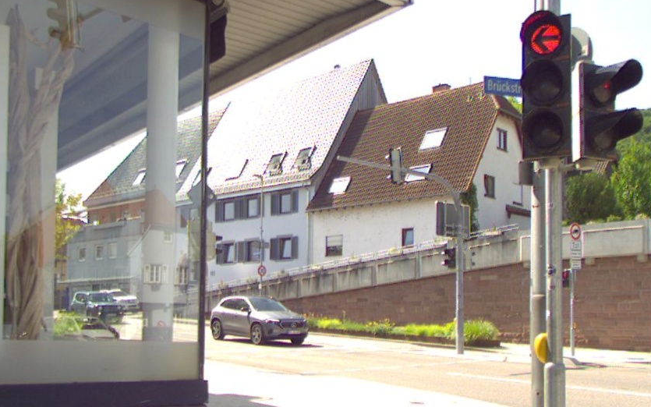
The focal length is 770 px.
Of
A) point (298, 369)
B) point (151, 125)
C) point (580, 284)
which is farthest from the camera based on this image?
point (580, 284)

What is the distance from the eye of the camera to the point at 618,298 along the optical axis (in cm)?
3079

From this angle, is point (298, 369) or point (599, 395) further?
point (298, 369)

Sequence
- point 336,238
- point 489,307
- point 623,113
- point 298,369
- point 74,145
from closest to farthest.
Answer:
point 623,113 < point 74,145 < point 298,369 < point 489,307 < point 336,238

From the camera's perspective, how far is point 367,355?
22073 mm

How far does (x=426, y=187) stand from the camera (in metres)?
42.4

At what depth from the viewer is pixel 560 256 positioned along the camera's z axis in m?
32.1

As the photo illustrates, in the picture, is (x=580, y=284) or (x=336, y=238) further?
(x=336, y=238)

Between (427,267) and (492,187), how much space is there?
1066 centimetres

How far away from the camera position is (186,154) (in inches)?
2397

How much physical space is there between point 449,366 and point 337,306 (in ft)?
69.3

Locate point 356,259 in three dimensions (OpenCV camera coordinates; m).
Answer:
(1.49, 2.71, 39.18)

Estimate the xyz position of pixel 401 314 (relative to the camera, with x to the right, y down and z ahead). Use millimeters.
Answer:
(3525, 5092, 37338)

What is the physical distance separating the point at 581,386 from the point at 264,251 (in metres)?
29.1

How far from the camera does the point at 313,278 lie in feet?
135

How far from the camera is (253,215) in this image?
2008 inches

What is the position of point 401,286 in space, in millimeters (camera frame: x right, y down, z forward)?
(3530, 3848, 37487)

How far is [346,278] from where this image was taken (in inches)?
1558

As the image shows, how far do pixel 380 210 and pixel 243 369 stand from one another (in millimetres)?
28257

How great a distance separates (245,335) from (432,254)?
1294 centimetres

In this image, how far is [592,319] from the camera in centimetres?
3159

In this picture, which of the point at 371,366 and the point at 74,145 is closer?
the point at 74,145

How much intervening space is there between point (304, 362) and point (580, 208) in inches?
923
